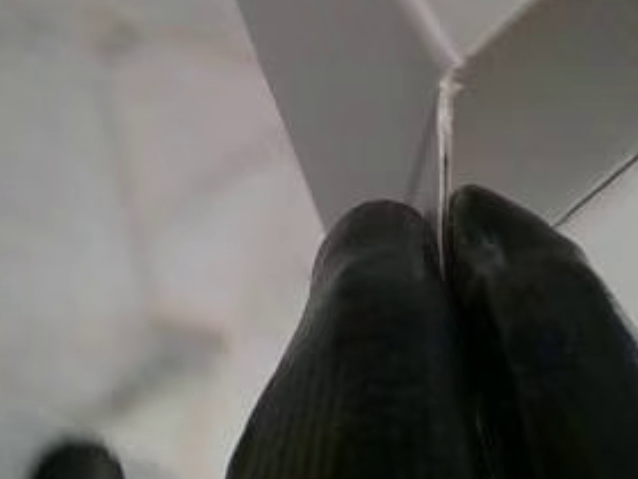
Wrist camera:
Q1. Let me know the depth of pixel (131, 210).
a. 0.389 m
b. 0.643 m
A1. b

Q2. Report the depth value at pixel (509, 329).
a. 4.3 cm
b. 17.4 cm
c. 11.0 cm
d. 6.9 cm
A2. d

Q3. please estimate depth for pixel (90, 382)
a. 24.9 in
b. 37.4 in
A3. a

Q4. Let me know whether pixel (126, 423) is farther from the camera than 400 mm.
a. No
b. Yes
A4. b

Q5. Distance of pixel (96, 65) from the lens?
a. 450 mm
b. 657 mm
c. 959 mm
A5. b

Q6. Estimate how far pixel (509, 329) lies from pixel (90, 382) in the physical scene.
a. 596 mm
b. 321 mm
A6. a

